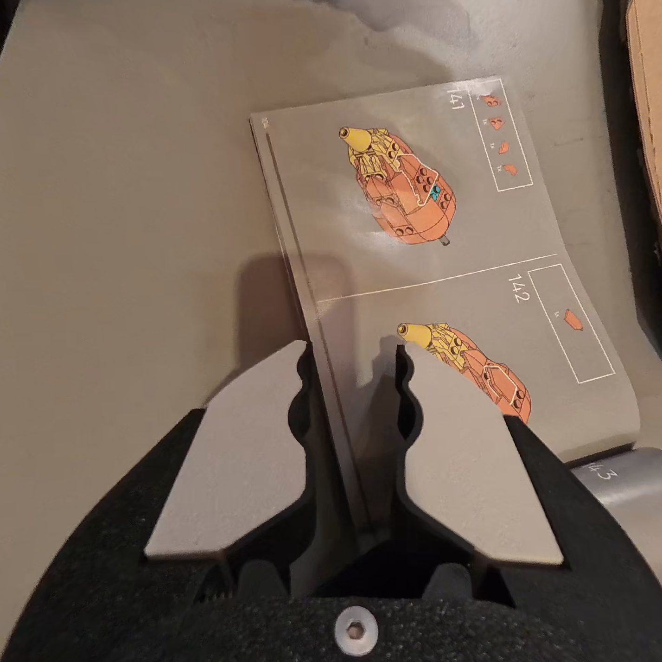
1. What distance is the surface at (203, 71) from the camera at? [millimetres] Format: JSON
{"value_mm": 190}
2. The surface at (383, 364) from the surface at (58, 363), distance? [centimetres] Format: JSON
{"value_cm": 13.2}
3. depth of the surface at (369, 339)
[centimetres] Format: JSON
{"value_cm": 16.2}
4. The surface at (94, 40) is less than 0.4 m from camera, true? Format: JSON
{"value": true}
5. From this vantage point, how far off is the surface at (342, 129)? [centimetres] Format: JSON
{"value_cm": 18.5}
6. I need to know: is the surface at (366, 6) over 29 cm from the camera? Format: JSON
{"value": false}
